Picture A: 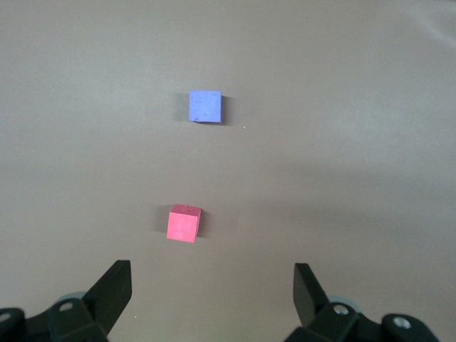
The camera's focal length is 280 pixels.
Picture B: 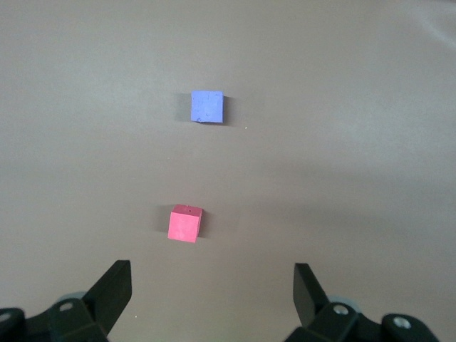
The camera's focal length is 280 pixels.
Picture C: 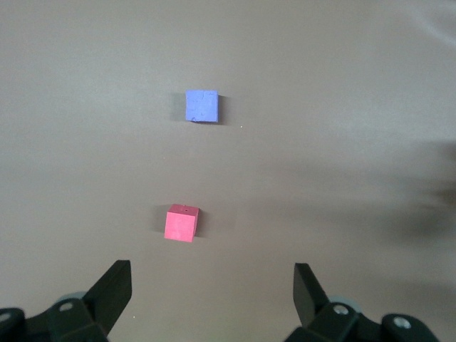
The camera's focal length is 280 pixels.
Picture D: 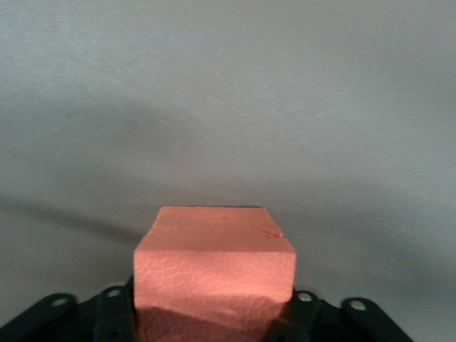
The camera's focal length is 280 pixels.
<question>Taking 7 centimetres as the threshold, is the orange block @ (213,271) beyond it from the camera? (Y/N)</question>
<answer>Y</answer>
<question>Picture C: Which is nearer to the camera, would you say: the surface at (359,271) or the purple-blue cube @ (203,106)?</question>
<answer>The purple-blue cube @ (203,106), by the look of it.</answer>
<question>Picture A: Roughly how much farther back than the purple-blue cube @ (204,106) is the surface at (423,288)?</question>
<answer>Estimated 11.7 centimetres.</answer>
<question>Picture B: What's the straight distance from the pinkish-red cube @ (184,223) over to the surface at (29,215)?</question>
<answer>approx 37.3 centimetres</answer>
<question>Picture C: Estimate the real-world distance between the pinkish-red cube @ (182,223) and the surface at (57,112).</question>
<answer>Best guess: 36.5 centimetres.</answer>
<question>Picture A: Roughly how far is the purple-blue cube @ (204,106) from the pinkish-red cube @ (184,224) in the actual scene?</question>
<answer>Estimated: 24.4 centimetres.</answer>
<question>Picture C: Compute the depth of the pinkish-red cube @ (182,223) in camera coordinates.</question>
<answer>I'd estimate 57.9 centimetres.</answer>
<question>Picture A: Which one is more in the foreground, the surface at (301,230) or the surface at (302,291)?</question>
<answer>The surface at (302,291) is nearer the lens.</answer>
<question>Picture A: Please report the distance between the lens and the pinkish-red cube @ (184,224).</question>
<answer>Looks like 57.9 centimetres.</answer>
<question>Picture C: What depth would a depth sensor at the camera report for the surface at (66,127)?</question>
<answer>Its depth is about 60.3 centimetres.</answer>
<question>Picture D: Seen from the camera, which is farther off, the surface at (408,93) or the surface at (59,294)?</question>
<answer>The surface at (408,93) is the farther one.</answer>
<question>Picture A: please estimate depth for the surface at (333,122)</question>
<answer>About 59.8 centimetres.</answer>
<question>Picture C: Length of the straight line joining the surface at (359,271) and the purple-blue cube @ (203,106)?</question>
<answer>They're about 52.4 centimetres apart.</answer>
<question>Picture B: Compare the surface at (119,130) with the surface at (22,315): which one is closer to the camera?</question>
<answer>The surface at (22,315) is closest.</answer>
